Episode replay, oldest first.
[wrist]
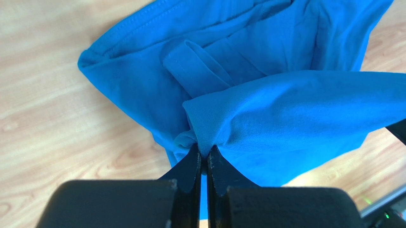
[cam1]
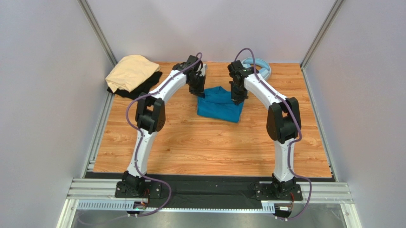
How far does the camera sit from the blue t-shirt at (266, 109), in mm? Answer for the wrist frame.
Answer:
148 millimeters
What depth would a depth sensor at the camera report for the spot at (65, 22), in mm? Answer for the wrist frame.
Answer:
132 millimeters
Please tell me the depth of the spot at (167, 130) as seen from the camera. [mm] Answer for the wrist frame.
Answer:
173 millimeters
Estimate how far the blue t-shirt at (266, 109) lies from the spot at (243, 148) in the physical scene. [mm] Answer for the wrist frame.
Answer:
33 millimeters
